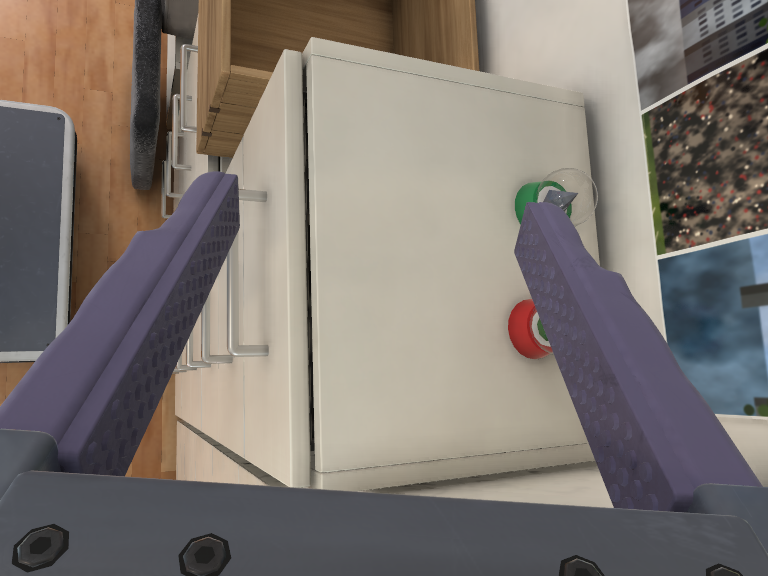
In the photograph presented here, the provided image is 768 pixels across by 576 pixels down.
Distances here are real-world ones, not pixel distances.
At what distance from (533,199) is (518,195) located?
0.064 ft

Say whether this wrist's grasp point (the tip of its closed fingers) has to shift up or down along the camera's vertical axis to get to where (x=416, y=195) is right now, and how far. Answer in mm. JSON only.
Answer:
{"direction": "up", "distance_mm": 57}

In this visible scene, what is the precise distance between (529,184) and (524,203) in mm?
23

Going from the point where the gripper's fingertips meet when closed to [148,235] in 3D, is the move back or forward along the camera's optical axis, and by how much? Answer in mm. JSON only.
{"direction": "back", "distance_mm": 42}

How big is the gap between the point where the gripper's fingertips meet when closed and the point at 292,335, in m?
0.29

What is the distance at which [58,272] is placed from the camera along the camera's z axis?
1223 mm

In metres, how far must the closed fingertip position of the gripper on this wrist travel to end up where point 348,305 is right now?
0.28

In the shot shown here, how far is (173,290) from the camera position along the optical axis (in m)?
0.11

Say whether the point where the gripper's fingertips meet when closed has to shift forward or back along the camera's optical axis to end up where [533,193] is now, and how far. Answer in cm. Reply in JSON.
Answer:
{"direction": "forward", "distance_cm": 34.7}

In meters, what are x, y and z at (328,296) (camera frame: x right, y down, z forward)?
(-0.043, 0.007, 0.442)

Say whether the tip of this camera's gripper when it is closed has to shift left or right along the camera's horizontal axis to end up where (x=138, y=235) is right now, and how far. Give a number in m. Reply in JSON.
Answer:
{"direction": "left", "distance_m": 0.052}

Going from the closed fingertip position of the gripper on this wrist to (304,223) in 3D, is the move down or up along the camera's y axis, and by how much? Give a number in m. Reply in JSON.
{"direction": "up", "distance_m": 0.030}

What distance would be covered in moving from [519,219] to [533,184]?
0.112ft

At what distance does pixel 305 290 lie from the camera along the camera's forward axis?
454 mm

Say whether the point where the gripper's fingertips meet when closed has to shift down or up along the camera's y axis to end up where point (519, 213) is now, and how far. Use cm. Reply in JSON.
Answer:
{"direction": "up", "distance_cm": 4.6}

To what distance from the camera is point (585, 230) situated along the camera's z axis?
21.99 inches

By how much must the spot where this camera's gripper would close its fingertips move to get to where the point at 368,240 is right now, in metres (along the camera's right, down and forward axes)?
(-0.012, -0.017, 0.296)

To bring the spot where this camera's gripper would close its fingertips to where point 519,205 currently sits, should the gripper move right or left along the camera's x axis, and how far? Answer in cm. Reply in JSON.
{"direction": "right", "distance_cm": 12.4}

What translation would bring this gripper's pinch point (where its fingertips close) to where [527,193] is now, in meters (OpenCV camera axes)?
(0.130, -0.064, 0.353)

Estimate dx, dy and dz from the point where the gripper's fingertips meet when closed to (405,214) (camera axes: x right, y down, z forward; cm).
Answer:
(1.9, -4.0, 31.3)
